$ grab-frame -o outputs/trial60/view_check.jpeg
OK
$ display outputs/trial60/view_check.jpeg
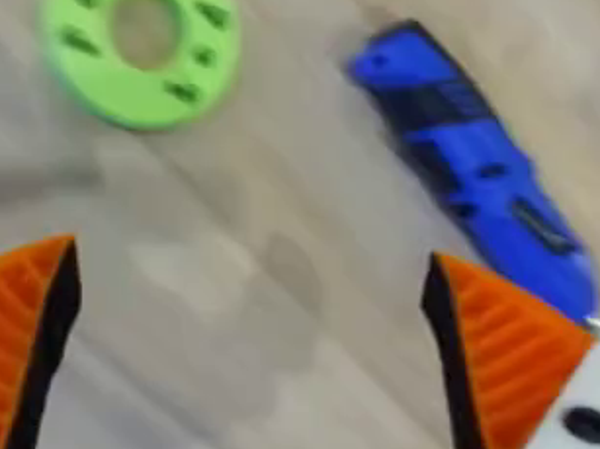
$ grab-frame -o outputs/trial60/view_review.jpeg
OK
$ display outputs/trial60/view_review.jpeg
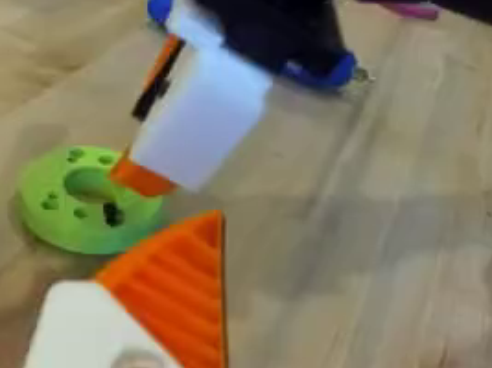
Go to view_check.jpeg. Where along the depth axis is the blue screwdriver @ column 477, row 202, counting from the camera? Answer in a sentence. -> The depth is 14.9 inches.
